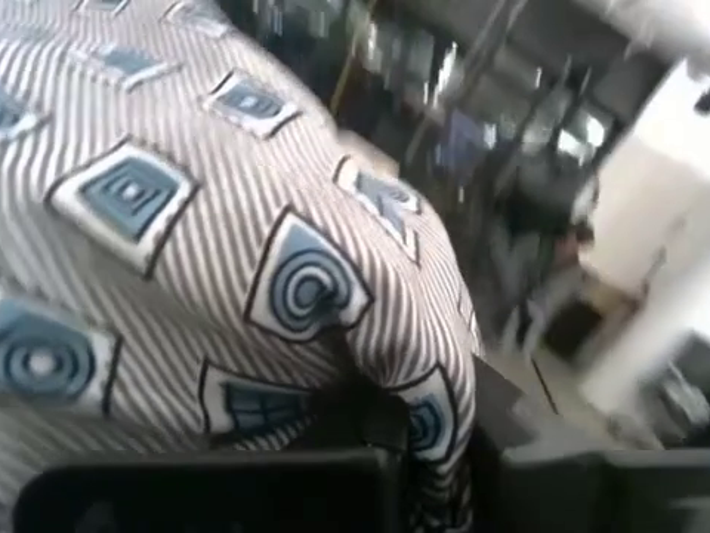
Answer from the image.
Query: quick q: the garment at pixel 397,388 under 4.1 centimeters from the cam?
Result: No.
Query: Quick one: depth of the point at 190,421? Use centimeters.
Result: That's 8.1 centimeters.
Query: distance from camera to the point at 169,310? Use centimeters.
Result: 7.7 centimeters.
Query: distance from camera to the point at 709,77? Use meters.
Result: Approximately 3.468 meters.
